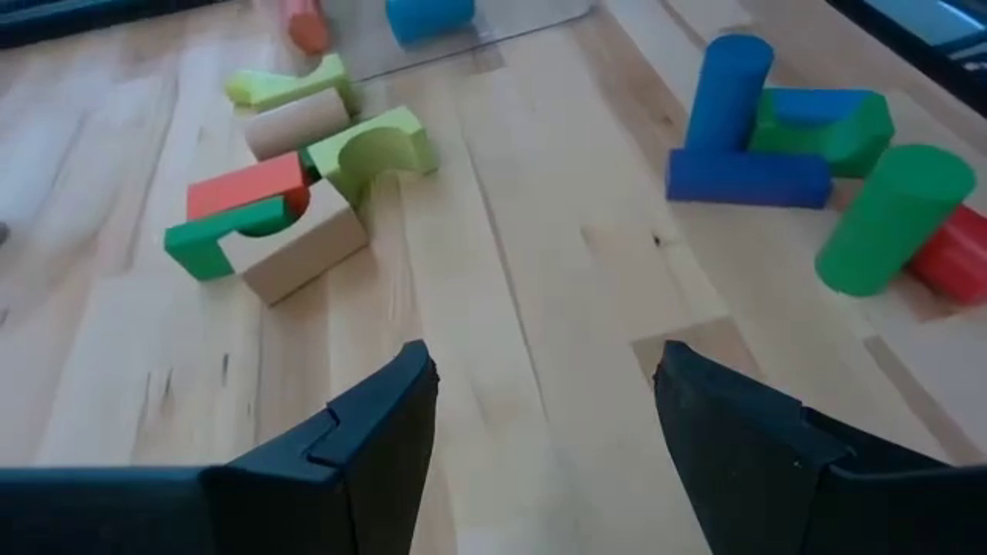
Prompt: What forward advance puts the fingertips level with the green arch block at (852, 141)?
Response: 15.8 centimeters

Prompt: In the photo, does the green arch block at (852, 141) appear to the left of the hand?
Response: No

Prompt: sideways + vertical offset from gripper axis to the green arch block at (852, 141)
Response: 16.5 centimeters to the right, then 3.8 centimeters up

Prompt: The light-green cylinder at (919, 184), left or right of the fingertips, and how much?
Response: 13.7 centimeters to the right

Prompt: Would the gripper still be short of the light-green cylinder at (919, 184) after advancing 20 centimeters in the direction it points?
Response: No

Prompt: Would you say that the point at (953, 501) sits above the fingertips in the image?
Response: No

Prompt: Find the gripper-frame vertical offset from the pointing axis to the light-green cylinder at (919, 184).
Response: 2.9 centimeters up

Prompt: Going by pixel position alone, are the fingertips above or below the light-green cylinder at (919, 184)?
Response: Below

